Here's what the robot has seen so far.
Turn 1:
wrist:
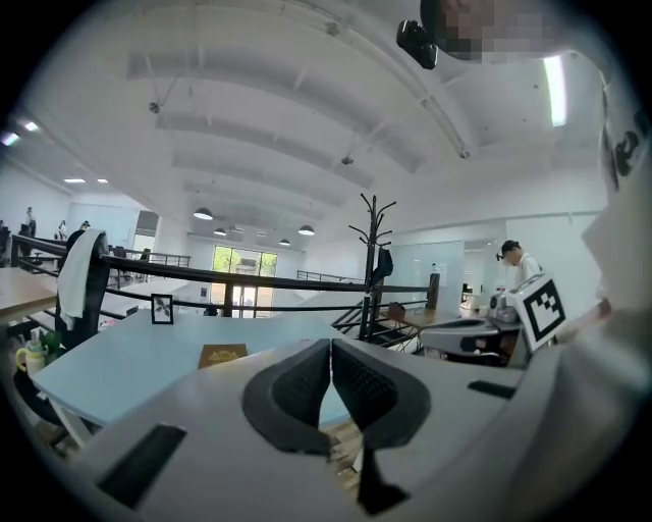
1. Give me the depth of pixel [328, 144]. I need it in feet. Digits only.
9.2
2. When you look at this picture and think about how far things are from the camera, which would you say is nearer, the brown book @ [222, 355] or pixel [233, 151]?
brown book @ [222, 355]
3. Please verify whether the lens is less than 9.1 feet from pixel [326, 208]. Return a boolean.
false
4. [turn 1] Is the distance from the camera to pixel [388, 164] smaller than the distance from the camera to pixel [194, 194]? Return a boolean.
true
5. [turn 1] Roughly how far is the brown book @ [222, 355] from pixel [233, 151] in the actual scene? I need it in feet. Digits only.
14.5
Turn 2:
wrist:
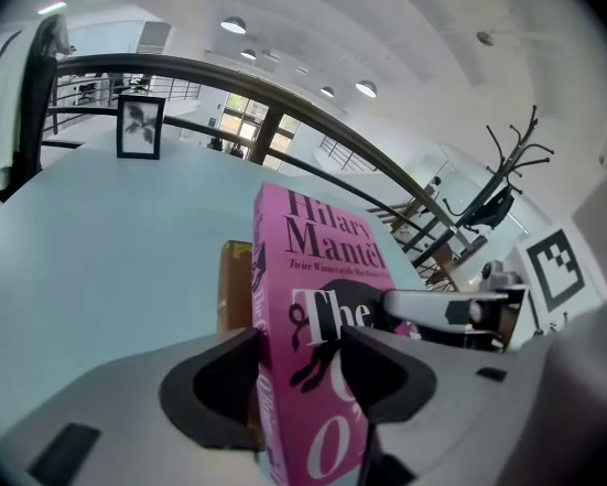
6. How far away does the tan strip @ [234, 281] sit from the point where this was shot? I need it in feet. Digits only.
0.6
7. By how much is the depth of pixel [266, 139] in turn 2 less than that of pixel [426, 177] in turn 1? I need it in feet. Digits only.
7.5
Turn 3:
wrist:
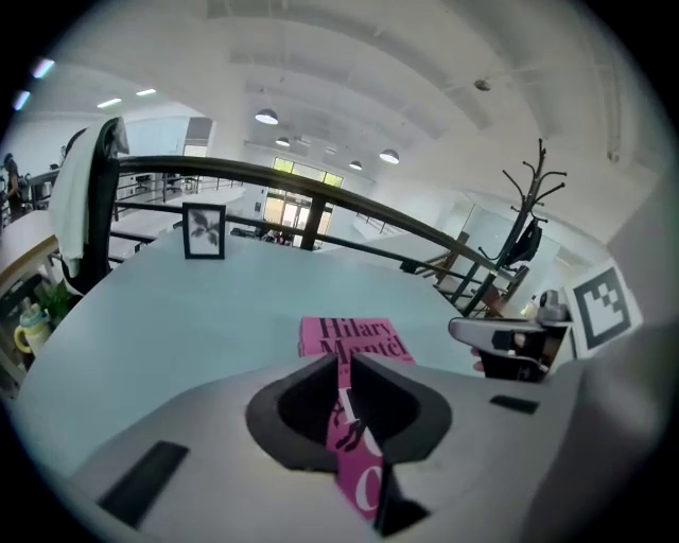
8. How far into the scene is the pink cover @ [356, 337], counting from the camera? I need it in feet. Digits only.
0.8
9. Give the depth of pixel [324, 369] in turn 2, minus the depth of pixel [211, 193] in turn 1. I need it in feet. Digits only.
-14.1
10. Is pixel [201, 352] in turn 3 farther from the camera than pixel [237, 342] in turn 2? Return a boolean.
true
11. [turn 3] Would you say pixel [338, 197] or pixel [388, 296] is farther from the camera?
pixel [338, 197]
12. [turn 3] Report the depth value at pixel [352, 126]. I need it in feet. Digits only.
13.3
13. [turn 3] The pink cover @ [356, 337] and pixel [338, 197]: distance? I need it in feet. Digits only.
2.0
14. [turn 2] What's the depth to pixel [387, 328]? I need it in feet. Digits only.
0.5
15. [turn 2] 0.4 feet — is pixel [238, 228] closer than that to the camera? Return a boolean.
false
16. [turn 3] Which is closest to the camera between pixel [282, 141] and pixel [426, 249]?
pixel [426, 249]
